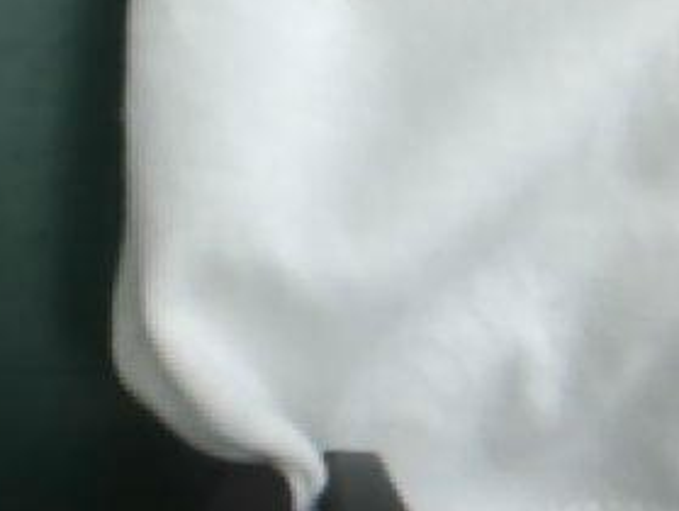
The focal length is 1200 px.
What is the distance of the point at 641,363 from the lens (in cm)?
14.6

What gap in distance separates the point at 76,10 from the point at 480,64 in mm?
47

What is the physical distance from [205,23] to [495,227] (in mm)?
41

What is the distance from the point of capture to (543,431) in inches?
5.67

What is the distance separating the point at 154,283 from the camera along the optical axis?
128 millimetres

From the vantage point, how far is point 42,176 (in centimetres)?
13.2

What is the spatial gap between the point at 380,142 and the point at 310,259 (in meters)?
0.02

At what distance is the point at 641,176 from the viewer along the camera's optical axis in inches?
5.80

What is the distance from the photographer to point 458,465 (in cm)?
14.1

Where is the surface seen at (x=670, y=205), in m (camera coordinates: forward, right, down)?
(0.148, 0.040, -0.006)

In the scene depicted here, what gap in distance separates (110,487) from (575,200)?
2.51 inches

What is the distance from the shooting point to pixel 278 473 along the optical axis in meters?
0.11

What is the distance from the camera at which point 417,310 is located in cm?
13.8

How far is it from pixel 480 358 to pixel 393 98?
1.26 inches

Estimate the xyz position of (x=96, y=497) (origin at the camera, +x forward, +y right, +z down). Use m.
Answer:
(0.135, -0.027, 0.027)

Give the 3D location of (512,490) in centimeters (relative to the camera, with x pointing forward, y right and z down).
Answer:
(14.4, 2.0, 2.8)

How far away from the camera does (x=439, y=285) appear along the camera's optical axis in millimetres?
139

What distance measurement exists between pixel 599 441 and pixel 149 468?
54mm
